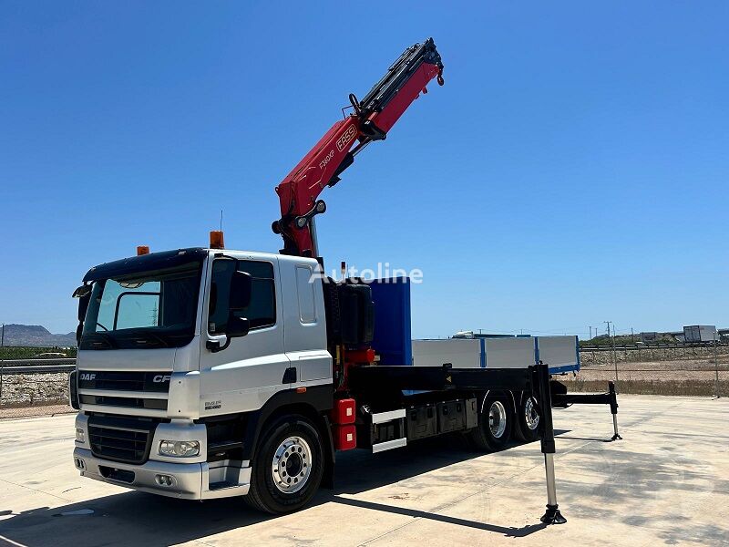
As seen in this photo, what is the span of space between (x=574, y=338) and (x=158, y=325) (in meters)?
10.1

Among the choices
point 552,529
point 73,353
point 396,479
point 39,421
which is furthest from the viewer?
point 73,353

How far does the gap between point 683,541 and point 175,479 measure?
484 cm

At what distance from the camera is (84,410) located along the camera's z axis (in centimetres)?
705

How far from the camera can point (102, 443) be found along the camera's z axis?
6688 mm

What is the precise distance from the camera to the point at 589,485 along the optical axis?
7.94 metres

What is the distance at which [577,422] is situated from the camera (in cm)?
1496

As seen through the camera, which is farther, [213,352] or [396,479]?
[396,479]

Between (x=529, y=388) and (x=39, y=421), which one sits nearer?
(x=529, y=388)

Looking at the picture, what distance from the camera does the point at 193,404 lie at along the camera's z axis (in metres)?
5.95

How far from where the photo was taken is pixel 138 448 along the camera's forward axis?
20.4 ft

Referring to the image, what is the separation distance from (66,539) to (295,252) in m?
4.54

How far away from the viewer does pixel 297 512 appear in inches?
271

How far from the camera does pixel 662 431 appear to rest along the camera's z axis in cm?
1280

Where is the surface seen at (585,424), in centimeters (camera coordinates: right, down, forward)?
(534, 364, 1453)

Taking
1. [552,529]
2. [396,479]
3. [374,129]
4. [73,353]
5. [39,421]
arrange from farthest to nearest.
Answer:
[73,353]
[39,421]
[374,129]
[396,479]
[552,529]

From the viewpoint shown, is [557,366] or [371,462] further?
[557,366]

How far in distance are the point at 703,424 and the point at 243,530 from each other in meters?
11.9

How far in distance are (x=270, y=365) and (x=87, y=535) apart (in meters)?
2.57

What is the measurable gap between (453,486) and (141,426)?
4.18m

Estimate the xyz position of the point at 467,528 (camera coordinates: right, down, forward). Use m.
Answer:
(1.05, 2.60, 6.14)

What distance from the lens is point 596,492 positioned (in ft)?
24.7

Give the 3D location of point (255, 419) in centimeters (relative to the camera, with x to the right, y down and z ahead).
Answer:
(-117, 157, 644)
